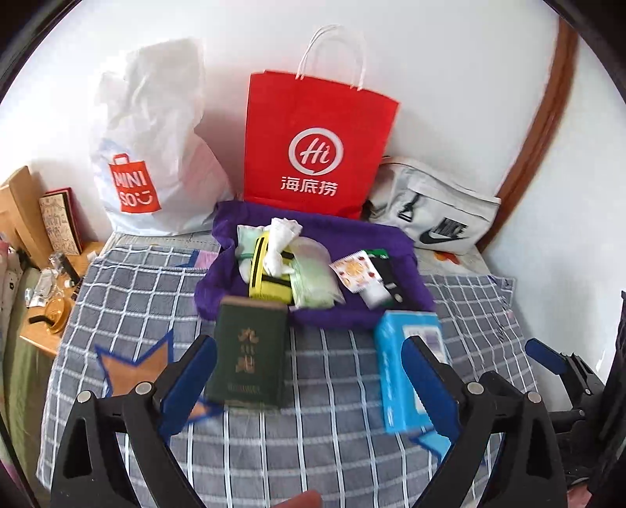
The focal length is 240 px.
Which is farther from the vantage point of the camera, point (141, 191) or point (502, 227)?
point (502, 227)

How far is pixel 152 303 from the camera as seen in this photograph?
0.30 meters

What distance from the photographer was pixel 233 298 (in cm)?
26.7

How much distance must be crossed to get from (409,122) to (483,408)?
0.54 m

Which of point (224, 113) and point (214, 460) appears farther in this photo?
point (224, 113)

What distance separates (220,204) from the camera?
38.0 cm

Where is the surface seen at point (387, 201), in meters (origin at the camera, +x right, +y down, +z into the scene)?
(0.156, -0.141, 0.452)

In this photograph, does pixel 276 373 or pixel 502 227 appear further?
pixel 502 227

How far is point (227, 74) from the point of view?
31.0 centimetres

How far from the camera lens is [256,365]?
22.2 centimetres

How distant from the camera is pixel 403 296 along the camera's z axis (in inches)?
13.91

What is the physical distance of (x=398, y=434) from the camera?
246 mm

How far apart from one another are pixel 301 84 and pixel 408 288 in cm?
36.7

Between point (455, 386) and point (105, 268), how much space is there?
1.520 ft

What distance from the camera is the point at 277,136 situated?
0.32 metres

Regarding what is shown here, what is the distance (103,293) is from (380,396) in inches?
17.27

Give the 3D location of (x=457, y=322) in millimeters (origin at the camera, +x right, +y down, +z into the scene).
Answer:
(274, 95, 379)

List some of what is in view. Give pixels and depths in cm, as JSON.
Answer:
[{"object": "purple cloth", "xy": [407, 250], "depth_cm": 42.9}, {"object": "checked bed", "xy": [333, 438], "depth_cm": 23.6}, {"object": "green box", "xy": [249, 352], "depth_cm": 23.0}]
